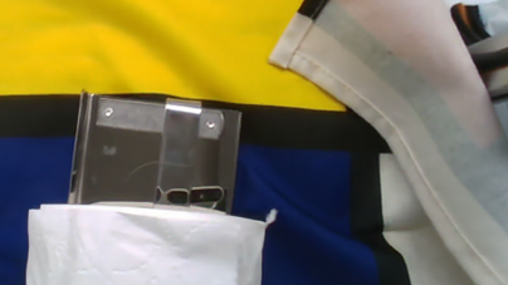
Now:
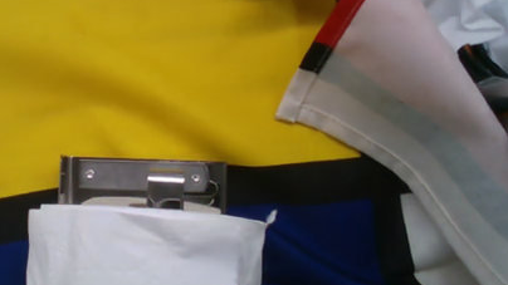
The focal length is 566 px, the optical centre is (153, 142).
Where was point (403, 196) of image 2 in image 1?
[382, 155]
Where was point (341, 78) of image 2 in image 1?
[335, 26]
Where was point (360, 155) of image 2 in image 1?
[345, 109]
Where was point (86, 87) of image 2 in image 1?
[89, 3]
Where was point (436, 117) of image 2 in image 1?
[421, 69]
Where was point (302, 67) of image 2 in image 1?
[300, 11]
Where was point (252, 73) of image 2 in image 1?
[251, 14]
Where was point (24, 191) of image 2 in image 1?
[16, 92]
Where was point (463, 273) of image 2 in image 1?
[431, 237]
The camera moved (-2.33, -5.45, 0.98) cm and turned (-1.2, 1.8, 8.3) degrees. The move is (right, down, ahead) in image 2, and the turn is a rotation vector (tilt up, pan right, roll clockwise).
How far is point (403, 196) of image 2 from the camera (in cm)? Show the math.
In image 1: (382, 155)
Lens distortion: small
Corrected for the turn = (382, 155) rotated by (1.2, -1.8, -8.3) degrees = (360, 112)
Shift in y = 112 − 196 = -84 px
Pixels from centre = 112 − 142 = -30 px
Depth = (focal length × move down − pixels from centre × move ahead) ÷ shift = (566 × (-5.45) − (-30) × 0.98) ÷ (-84) = (-3084.7 − (-29.4)) ÷ (-84) = -3055.3 ÷ (-84) = 36.4 cm
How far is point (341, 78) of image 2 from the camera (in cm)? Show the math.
In image 1: (335, 26)
Lens distortion: small
Corrected for the turn = (335, 26) rotated by (1.2, -1.8, -8.3) degrees = (297, -9)
Shift in y = -9 − 78 = -87 px
Pixels from centre = -9 − 142 = -151 px
Depth = (focal length × move down − pixels from centre × move ahead) ÷ shift = (566 × (-5.45) − (-151) × 0.98) ÷ (-87) = (-3084.7 − (-147.98)) ÷ (-87) = -2936.72 ÷ (-87) = 33.8 cm
